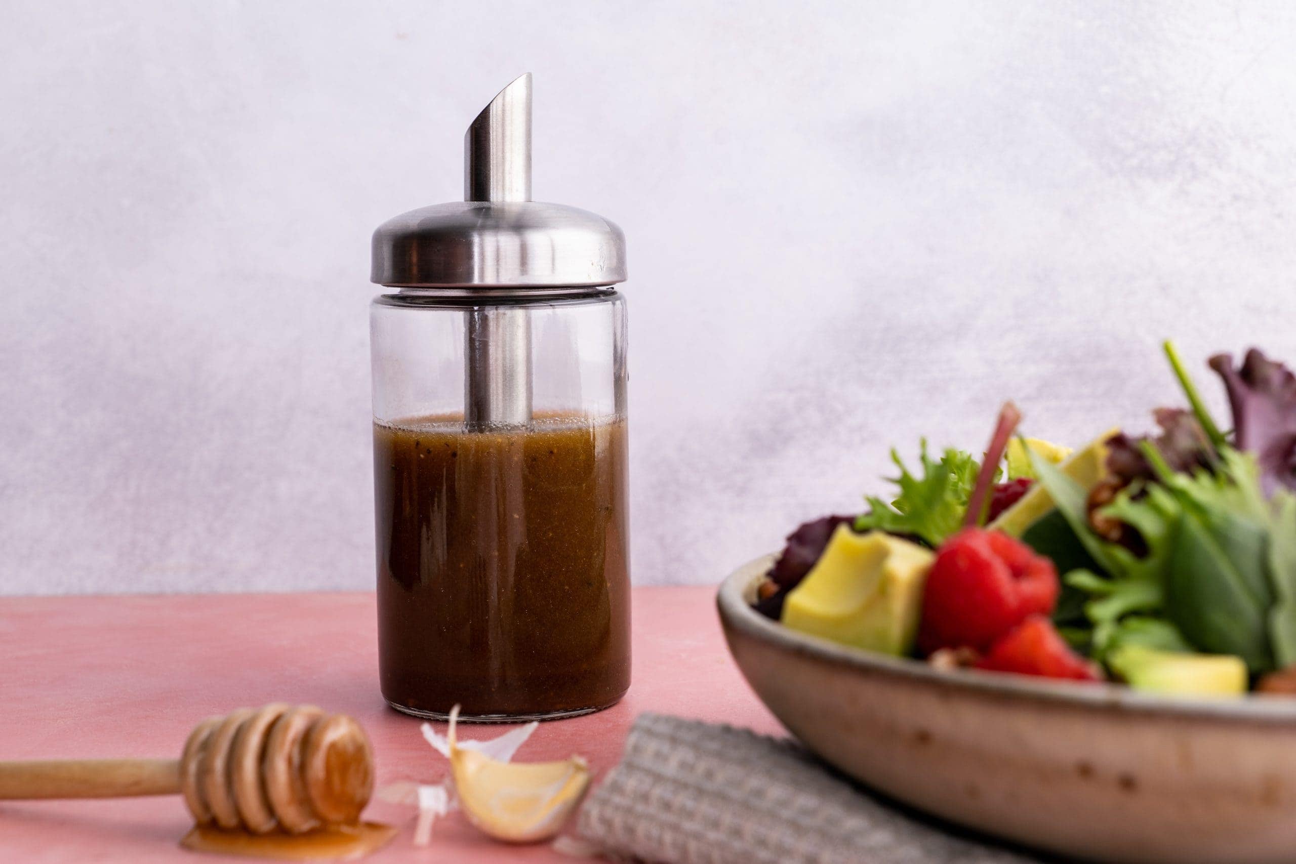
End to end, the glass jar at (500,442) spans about 16 cm.
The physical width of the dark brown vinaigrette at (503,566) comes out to 7 cm.
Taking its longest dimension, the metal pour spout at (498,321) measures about 9 cm.
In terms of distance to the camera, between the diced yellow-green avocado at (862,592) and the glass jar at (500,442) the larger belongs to the glass jar.
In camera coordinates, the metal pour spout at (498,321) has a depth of 56 cm.
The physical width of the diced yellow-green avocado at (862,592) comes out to 3 cm.
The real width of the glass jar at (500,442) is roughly 7 cm.
